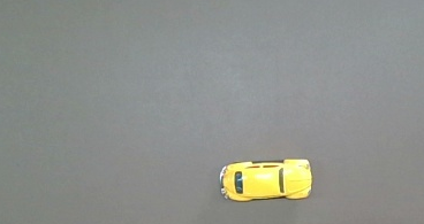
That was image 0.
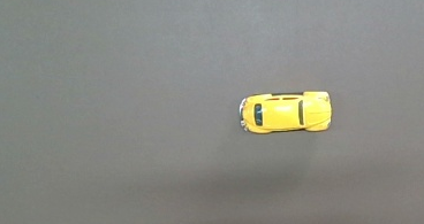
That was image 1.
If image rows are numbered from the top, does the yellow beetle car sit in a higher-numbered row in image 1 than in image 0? no
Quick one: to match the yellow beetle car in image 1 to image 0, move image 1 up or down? down
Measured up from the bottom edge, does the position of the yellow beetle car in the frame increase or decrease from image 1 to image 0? decrease
